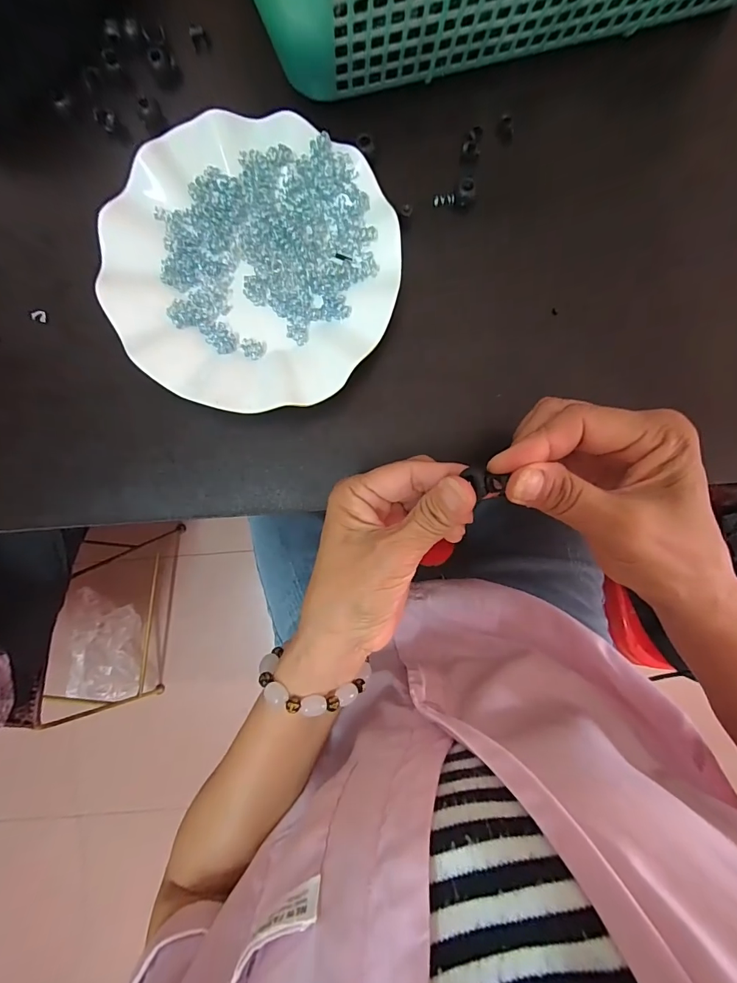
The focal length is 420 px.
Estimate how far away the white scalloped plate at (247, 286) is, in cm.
27.0
